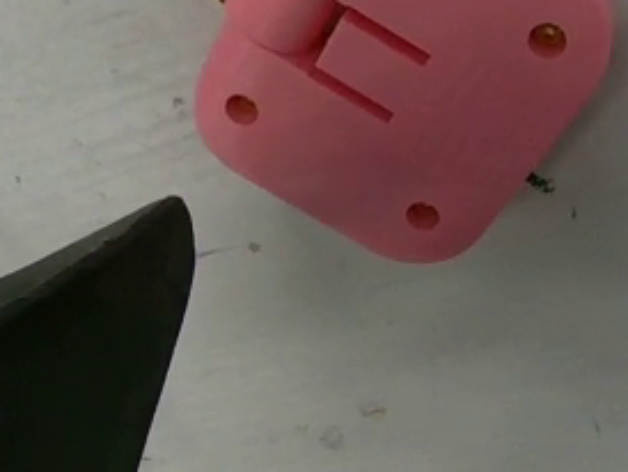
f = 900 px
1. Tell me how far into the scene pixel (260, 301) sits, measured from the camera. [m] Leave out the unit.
0.201
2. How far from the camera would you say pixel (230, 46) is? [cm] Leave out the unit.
15.0
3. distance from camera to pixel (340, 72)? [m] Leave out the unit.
0.145
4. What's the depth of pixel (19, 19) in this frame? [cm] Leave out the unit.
17.8
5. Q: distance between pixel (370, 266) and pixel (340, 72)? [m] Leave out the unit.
0.053
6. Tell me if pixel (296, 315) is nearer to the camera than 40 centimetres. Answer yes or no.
Yes.
